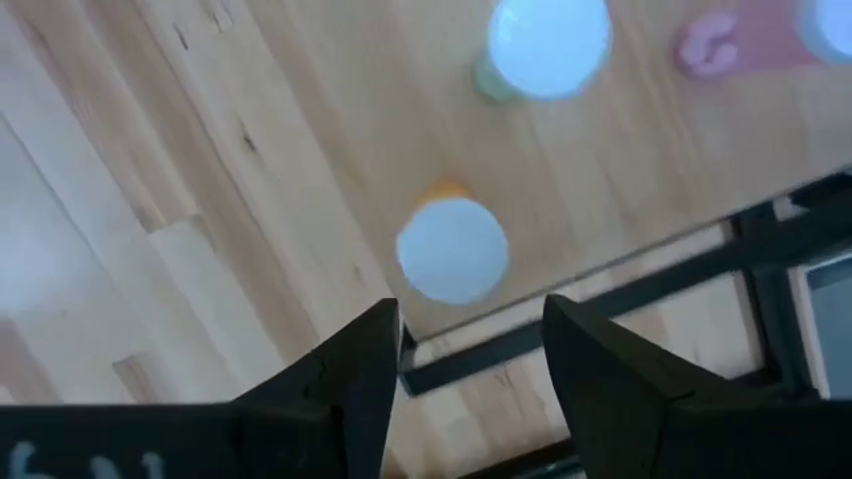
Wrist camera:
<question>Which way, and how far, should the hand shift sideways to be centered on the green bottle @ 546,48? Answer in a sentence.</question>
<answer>The lateral move that lines the hand up with the green bottle @ 546,48 is 1.4 cm right.</answer>
